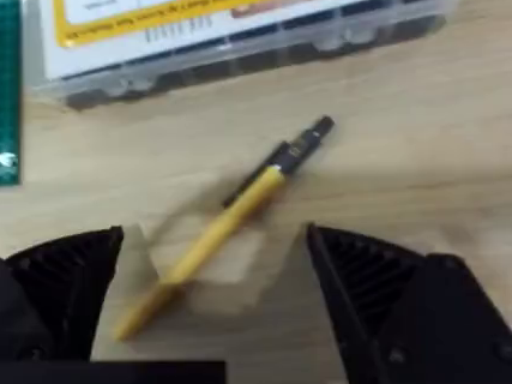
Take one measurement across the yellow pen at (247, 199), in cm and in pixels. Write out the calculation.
Physical span ≈ 15.0 cm
Edges: (115, 337), (327, 116)
Span in the image = √((327 - 115)² + (337 - 116)²) = 306 px
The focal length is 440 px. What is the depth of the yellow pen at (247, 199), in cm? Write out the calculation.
Depth = focal length × physical span / span in the image = 440 × 15.0 / 306 = 21.6 cm
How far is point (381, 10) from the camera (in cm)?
18.4
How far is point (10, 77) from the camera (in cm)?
25.4
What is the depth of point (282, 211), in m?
0.21
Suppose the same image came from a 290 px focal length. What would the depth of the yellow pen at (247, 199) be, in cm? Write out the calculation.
Depth = focal length × physical span / span in the image = 290 × 15.0 / 306 = 14.2 cm
